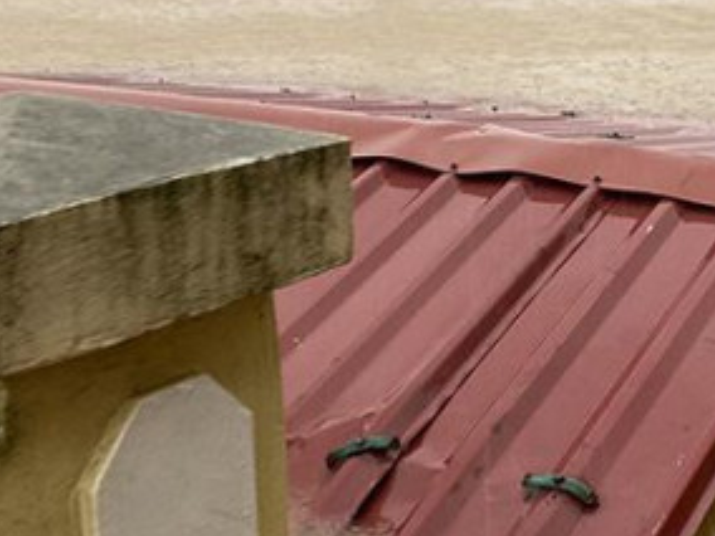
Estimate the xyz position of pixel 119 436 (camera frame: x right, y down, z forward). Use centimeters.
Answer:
(-32, 23, 200)

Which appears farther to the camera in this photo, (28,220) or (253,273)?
(253,273)

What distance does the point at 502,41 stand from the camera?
13681 millimetres

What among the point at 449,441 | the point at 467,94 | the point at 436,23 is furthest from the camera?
the point at 436,23

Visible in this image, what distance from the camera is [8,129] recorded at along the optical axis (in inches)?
79.1

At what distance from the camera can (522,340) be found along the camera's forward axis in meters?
4.09

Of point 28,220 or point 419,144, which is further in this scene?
point 419,144

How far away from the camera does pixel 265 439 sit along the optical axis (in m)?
2.29

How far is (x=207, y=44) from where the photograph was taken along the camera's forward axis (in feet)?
46.0

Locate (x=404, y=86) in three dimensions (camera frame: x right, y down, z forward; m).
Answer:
(0.38, -1.48, 11.50)

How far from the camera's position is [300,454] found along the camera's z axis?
3.95 metres

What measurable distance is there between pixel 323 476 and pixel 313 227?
5.92 ft

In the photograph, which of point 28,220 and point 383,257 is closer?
point 28,220

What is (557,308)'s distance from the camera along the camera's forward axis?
4157 millimetres

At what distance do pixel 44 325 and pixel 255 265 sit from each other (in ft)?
1.25

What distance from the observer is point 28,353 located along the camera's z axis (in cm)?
177

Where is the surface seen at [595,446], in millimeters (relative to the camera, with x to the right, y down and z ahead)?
(617, 464, 3666)

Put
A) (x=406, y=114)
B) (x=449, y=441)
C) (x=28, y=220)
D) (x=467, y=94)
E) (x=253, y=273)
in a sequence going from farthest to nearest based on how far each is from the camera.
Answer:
(x=467, y=94), (x=406, y=114), (x=449, y=441), (x=253, y=273), (x=28, y=220)

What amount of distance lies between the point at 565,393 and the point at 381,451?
525mm

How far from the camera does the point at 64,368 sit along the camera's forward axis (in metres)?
1.91

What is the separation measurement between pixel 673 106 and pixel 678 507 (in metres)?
6.94

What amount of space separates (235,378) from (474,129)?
2.95 meters

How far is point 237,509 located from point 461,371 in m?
1.84
